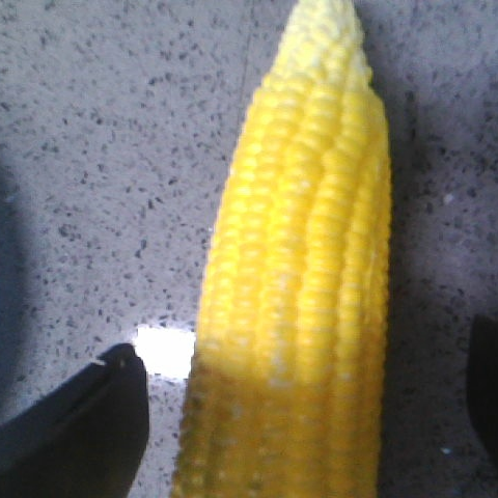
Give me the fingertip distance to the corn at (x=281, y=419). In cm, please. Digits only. 1.4
